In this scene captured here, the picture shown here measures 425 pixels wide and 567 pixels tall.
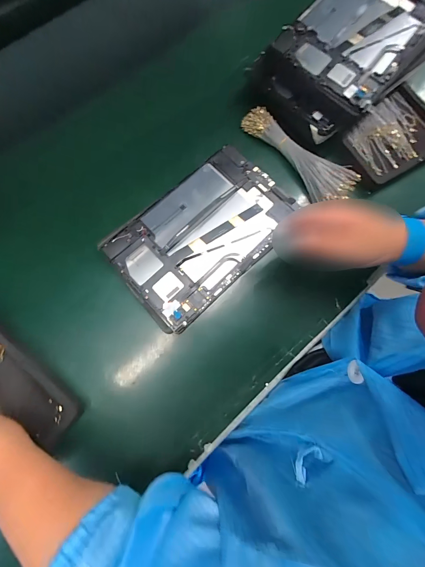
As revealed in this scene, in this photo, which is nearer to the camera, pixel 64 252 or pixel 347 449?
pixel 347 449

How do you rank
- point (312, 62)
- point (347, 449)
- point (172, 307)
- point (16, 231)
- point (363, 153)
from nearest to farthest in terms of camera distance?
point (347, 449) → point (172, 307) → point (312, 62) → point (363, 153) → point (16, 231)

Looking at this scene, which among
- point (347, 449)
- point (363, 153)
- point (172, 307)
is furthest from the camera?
point (363, 153)

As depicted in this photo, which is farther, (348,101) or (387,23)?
(387,23)

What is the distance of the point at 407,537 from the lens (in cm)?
14.2

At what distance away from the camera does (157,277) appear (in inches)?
13.32

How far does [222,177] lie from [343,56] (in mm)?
219

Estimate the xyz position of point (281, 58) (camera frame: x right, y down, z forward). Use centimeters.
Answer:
(8.5, -29.6, 36.0)

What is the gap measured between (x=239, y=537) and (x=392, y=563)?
0.270ft

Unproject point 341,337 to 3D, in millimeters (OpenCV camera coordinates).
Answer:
(147, 62, 334)

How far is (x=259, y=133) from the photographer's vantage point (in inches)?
15.89

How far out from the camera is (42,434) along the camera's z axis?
27.5cm

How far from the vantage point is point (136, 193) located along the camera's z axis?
0.584 m

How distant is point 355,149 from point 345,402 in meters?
0.355

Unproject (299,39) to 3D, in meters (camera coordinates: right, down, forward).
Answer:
(0.110, -0.321, 0.362)

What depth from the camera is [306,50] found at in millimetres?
363

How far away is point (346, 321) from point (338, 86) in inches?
11.80

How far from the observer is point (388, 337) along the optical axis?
25.6cm

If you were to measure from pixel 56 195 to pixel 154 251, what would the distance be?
362 mm

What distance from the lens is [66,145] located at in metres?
0.486

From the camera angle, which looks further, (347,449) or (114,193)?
(114,193)

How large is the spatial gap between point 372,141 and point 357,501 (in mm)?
449

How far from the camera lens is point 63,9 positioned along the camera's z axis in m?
0.458
